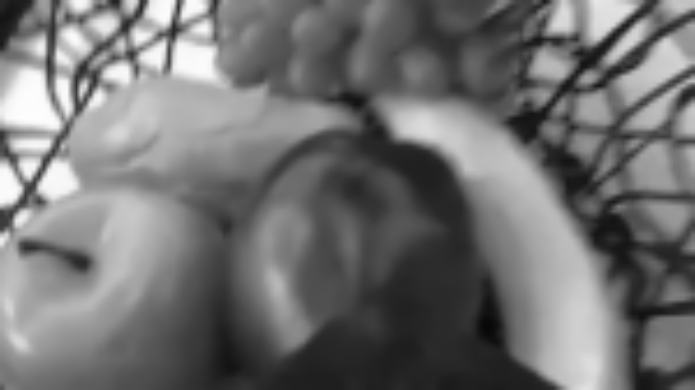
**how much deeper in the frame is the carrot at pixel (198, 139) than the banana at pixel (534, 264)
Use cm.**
3.5

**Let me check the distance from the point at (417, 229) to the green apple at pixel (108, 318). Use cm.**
9.1

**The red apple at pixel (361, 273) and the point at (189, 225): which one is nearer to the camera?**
red apple at pixel (361, 273)

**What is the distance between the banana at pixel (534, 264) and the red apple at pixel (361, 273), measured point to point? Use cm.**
5.4

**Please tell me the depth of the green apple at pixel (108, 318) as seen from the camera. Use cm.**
16.4

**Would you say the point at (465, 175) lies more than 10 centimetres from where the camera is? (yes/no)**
yes

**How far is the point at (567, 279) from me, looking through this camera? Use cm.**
16.7

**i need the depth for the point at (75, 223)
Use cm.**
17.6

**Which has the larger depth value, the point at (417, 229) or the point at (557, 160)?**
point at (557, 160)

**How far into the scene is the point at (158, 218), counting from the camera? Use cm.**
17.8

